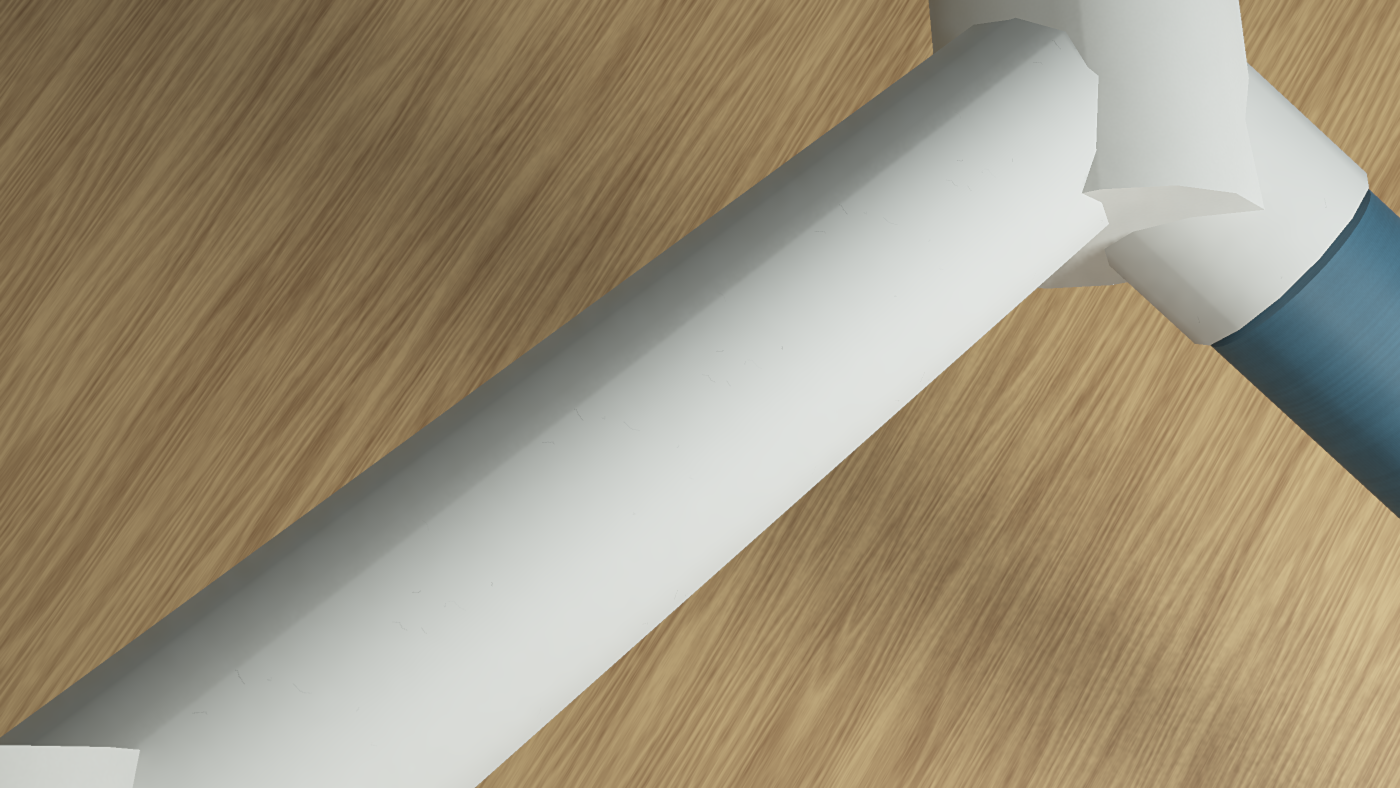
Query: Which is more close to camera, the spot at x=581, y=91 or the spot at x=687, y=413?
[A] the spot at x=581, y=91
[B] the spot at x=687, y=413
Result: [B]
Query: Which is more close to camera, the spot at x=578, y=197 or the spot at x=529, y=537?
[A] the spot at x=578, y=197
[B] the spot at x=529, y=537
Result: [B]
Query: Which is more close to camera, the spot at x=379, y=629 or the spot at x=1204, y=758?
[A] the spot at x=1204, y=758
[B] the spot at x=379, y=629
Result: [B]
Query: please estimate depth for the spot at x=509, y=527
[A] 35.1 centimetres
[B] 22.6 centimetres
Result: [A]
